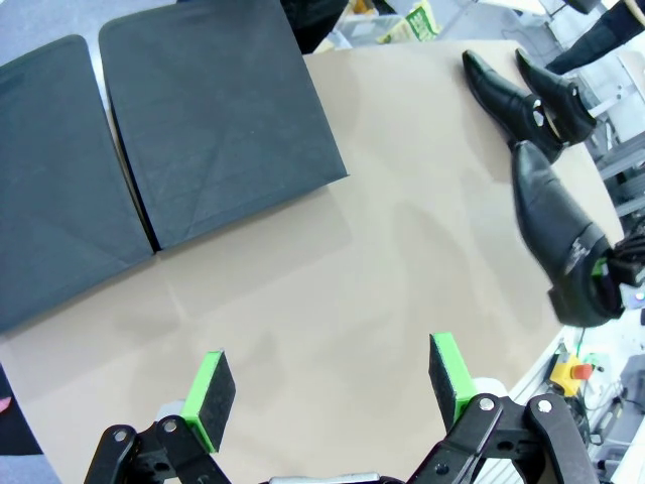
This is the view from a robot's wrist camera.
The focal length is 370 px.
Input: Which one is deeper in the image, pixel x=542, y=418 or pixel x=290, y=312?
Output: Pixel x=290, y=312.
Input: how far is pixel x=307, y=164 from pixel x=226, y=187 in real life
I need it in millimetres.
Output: 91 mm.
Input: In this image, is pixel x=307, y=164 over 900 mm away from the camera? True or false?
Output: False.
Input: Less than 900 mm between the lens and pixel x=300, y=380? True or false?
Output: True.
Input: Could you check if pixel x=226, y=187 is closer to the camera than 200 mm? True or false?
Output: False.
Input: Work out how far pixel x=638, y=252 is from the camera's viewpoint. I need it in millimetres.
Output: 335 mm.
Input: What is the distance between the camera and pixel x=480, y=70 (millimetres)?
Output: 589 mm.
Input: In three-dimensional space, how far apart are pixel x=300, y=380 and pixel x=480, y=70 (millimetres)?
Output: 613 mm.
